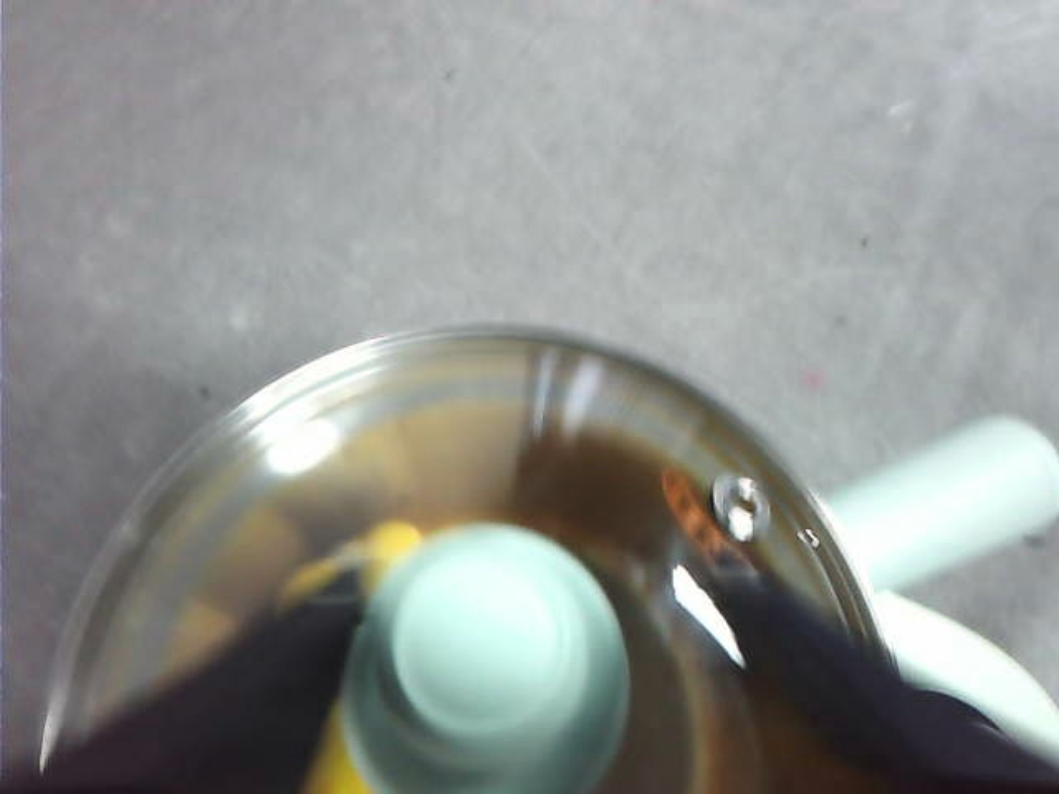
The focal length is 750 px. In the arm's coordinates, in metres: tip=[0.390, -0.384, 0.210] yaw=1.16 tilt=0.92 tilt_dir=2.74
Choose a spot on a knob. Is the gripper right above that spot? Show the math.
Knob: at (488, 654)
Where the gripper would land: (548, 578)
Offset right in the picture ≈ -0.009 m
Offset up in the picture ≈ -0.015 m
Picture right, in the arm's axes = (cos(yaw), sin(yaw)) = (cos(1.16), sin(1.16)) = (0.399, 0.917)
Picture up, in the arm's axes = (-sin(yaw), cos(yaw)) = (-0.917, 0.399)
Move = offset right · picture right + offset up · picture up = -0.009 · (0.399, 0.917) + (-0.015) · (-0.917, 0.399) = (0.010, -0.014) m
Goal = tip + move = (0.390, -0.384) + (0.010, -0.014) = (0.400, -0.398) m
Length of the move = √(0.010² + (-0.014)²) = 0.017 m
Lined up (within 0.02 m)? 0.017 < 0.02, so yes
